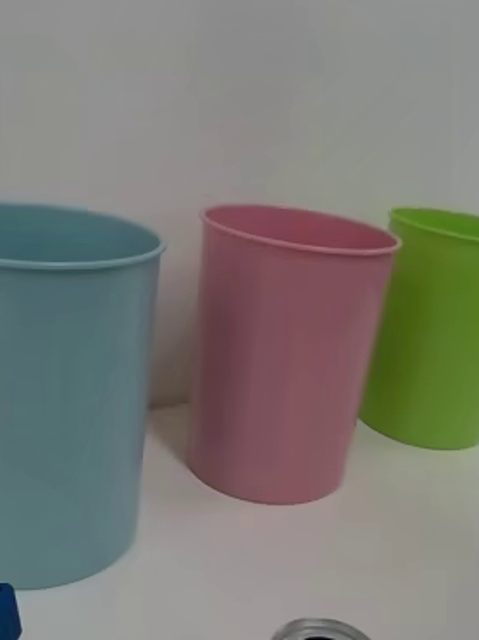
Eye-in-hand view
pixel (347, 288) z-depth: 51cm
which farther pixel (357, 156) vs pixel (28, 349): pixel (357, 156)
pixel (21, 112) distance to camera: 55cm
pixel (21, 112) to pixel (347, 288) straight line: 28cm
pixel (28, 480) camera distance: 41cm
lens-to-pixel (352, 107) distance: 70cm
